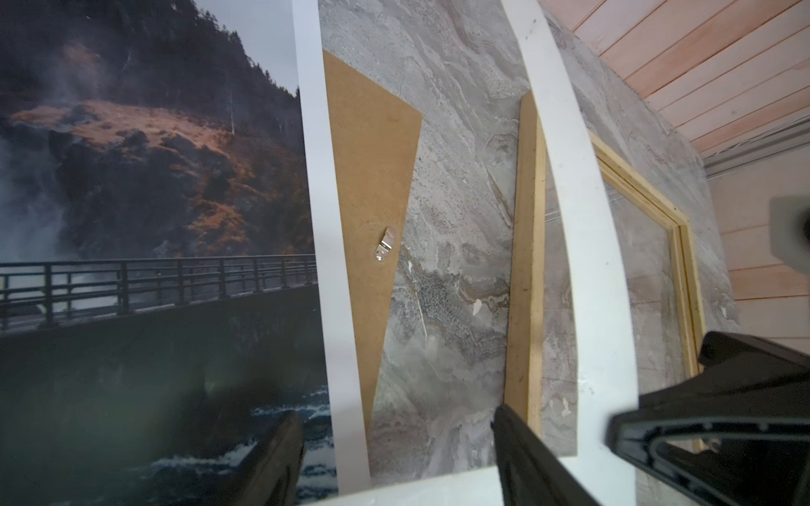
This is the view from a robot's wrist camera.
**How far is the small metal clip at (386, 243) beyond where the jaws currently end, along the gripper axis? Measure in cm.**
11 centimeters or so.

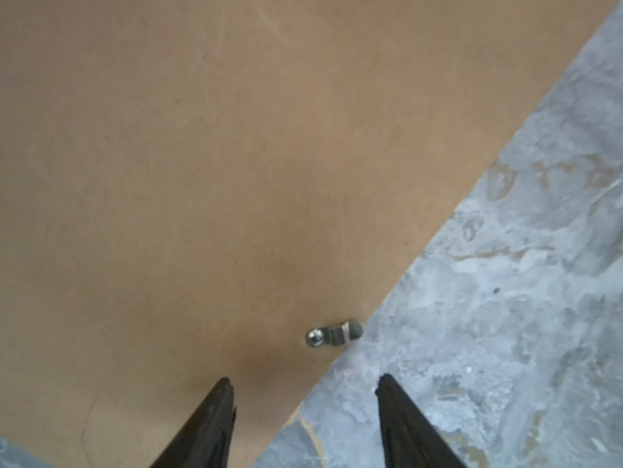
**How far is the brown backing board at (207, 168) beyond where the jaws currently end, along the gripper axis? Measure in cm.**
3 centimeters or so.

